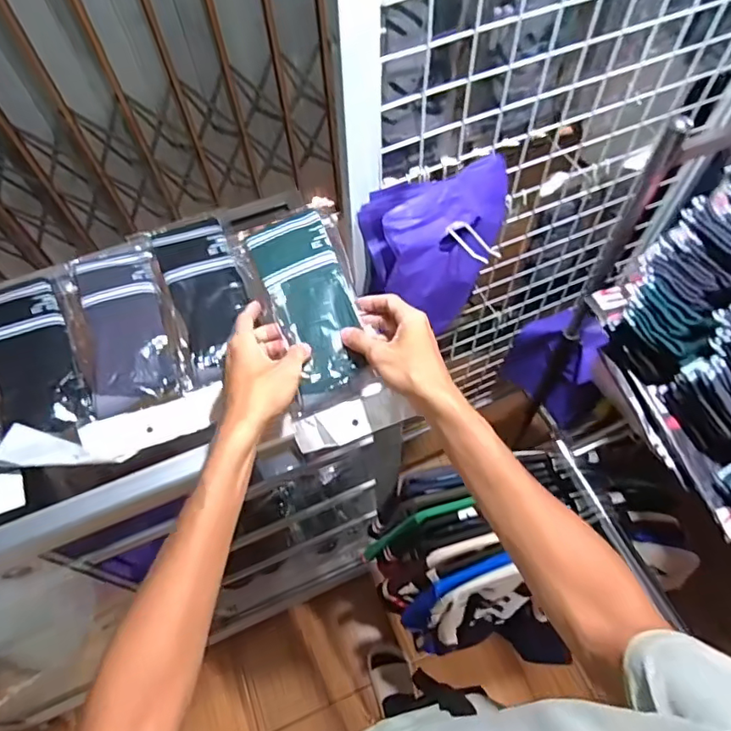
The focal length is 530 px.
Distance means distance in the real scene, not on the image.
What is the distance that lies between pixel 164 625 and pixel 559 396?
976 mm

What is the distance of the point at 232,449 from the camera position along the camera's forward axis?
1.476ft

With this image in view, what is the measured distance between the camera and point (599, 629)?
1.343 feet

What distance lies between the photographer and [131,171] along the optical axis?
69.46 inches

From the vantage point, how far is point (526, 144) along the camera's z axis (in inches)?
26.67

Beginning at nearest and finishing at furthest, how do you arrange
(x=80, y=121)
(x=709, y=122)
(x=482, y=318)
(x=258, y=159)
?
(x=709, y=122), (x=482, y=318), (x=80, y=121), (x=258, y=159)

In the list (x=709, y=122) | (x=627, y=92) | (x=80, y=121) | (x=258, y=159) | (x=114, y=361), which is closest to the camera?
(x=114, y=361)

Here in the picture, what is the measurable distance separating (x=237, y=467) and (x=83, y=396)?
0.848ft

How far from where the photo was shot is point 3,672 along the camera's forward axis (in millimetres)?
1307

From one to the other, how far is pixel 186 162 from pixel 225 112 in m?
0.219

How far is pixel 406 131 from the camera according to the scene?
60.1 centimetres

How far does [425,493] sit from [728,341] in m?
0.509

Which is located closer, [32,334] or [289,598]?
[32,334]

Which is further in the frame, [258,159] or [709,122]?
[258,159]

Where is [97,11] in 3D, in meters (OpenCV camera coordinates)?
(-0.673, -0.890, 1.351)

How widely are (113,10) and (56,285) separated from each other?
1.095m

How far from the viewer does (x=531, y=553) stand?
45.1cm

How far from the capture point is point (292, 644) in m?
1.398

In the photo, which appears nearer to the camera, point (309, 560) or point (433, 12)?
point (433, 12)

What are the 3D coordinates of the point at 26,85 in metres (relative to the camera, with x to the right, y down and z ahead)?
(-0.932, -0.770, 1.477)

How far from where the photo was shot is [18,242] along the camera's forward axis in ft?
5.853

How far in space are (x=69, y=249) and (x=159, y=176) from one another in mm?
419

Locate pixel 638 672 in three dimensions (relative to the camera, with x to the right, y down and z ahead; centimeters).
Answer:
(18.2, 20.4, 35.3)
